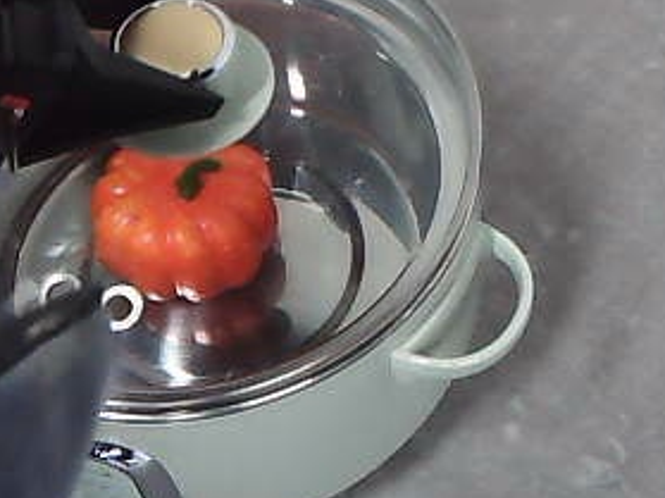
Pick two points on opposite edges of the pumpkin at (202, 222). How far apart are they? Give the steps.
True size ≈ 7.8 cm
Edges: (94, 225), (275, 221)
Apparent size = √((275 − 94)² + (225 − 221)²) = 181 px
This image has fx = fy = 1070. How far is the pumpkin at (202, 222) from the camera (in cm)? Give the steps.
Depth = focal length × true size ÷ apparent size = 1070 × 7.8 ÷ 181 = 46.1 cm
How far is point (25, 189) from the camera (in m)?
0.514
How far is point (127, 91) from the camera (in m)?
0.380
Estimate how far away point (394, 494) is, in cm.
49.9
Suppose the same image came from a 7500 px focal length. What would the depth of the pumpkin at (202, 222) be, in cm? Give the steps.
Depth = focal length × true size ÷ apparent size = 7500 × 7.8 ÷ 181 = 323.2 cm
